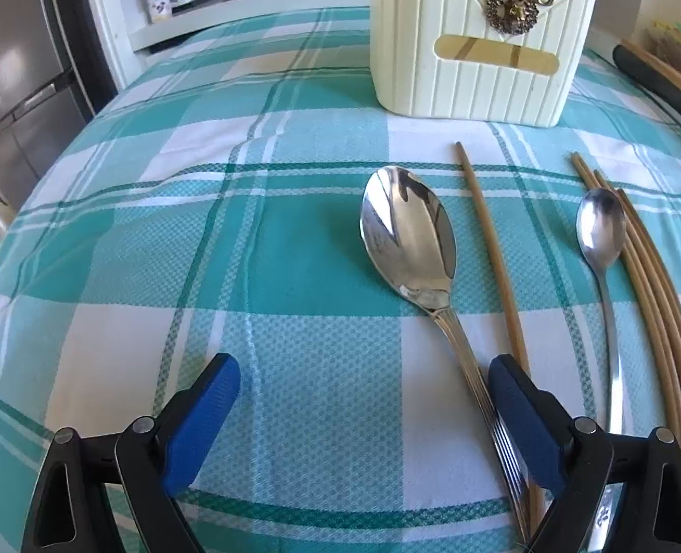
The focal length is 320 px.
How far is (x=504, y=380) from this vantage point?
93 mm

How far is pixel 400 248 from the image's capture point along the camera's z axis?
127 mm

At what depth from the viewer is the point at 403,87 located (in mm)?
190

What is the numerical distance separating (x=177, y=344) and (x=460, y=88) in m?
0.228

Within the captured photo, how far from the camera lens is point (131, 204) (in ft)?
0.581

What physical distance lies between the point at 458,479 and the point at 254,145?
0.706ft

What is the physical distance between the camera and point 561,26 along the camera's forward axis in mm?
127

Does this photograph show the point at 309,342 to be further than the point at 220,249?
No

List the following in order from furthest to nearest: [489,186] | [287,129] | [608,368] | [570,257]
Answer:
[287,129] > [489,186] > [570,257] > [608,368]

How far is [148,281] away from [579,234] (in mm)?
223

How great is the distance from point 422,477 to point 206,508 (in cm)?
7.8

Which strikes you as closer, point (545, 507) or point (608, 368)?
point (545, 507)

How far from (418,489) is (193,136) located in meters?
0.263

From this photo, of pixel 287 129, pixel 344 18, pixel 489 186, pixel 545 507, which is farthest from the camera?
pixel 344 18

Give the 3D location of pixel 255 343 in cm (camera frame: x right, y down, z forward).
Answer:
(-3.4, 2.7, 12.4)

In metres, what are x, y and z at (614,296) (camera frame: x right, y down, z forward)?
(0.138, 0.011, 0.119)

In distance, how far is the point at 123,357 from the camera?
121 millimetres

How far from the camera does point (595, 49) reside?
0.377 meters

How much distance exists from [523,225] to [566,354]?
0.072 metres

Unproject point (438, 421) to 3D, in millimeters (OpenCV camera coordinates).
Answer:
(34, 51, 102)

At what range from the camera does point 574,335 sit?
0.367 feet

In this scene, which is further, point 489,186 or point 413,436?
point 489,186

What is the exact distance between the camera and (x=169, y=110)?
255 mm
